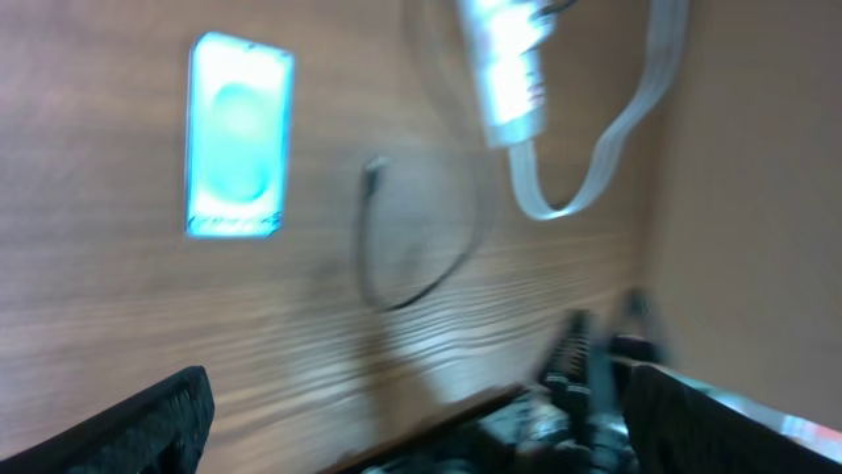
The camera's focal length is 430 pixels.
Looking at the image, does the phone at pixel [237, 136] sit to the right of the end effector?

No.

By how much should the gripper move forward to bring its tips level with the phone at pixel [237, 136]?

26.4 centimetres.

